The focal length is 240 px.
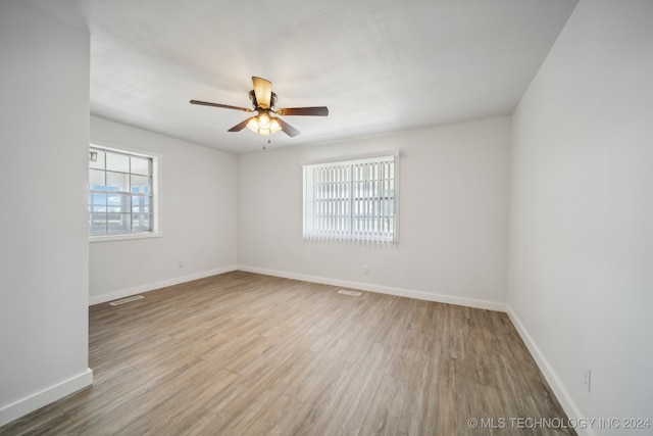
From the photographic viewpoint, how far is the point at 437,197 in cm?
356

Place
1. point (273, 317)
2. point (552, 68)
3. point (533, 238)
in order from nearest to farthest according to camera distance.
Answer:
1. point (552, 68)
2. point (533, 238)
3. point (273, 317)

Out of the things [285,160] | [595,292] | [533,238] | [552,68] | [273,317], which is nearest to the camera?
[595,292]

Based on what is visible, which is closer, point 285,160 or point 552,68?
point 552,68

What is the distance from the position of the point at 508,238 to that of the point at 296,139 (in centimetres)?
358

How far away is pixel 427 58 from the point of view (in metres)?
2.03

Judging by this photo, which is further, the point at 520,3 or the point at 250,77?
the point at 250,77

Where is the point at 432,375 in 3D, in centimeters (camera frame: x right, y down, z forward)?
(86, 128, 192)

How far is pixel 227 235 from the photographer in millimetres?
5305

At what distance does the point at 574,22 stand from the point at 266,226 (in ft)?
15.9

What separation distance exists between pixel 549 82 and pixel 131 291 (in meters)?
5.66

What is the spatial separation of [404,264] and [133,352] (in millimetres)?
3475

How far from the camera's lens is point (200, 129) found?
3789mm

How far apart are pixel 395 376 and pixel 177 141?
487cm

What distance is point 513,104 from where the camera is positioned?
283 cm

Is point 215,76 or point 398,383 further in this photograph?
point 215,76

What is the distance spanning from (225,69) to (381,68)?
1.43 metres

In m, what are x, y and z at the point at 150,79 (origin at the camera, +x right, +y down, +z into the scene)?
(-1.77, -1.39, 2.38)

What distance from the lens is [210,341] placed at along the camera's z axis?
241 centimetres

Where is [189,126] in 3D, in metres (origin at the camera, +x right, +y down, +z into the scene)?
(-2.12, -1.42, 3.66)

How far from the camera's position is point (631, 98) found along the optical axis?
3.47ft

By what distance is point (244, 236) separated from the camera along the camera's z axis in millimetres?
5430

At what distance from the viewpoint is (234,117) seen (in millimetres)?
3295
